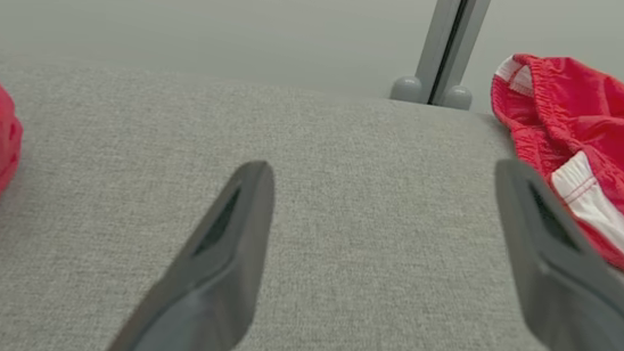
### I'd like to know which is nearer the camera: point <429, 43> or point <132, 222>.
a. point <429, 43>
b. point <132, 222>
b

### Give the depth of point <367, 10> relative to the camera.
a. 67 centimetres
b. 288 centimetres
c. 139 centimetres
a

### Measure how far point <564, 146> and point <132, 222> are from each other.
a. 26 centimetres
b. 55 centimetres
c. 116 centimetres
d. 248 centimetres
a

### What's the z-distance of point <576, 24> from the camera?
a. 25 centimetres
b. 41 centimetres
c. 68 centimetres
c

